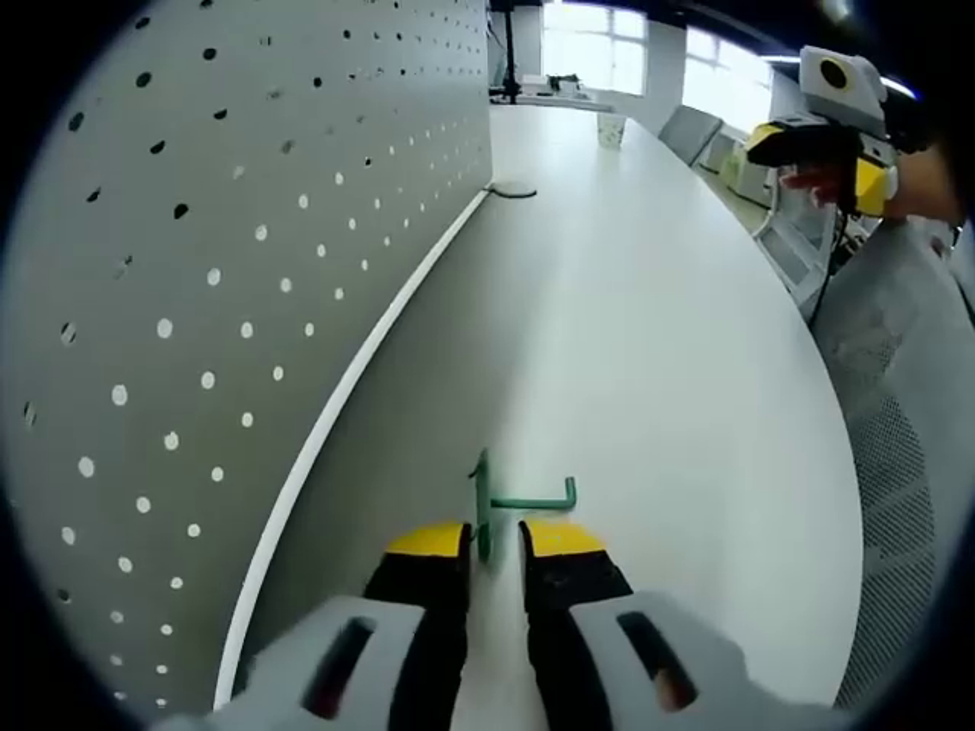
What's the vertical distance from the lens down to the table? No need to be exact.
5 inches.

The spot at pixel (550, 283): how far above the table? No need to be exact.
0 inches.

